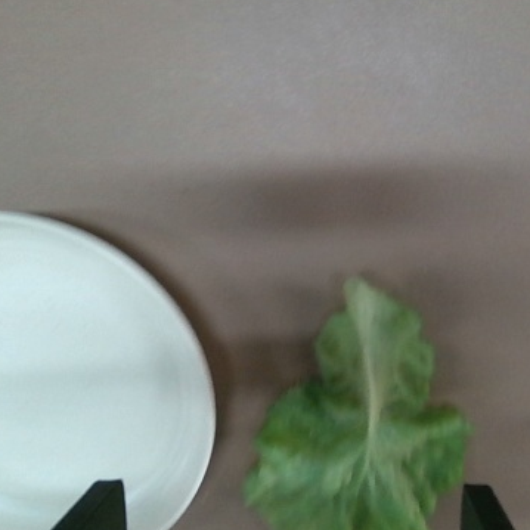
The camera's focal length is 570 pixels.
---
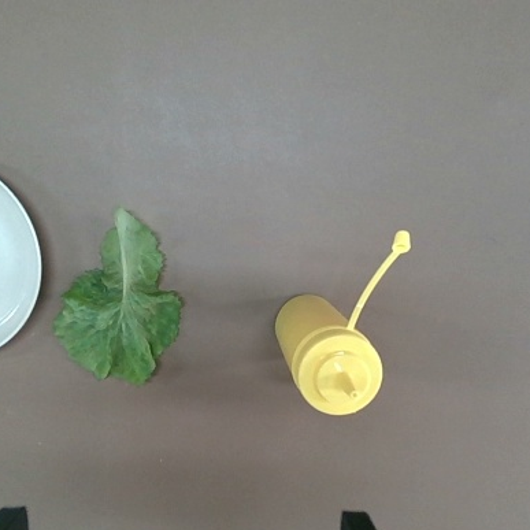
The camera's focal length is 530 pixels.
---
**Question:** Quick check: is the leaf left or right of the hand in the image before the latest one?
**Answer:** Right

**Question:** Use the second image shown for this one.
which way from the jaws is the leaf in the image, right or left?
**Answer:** Left

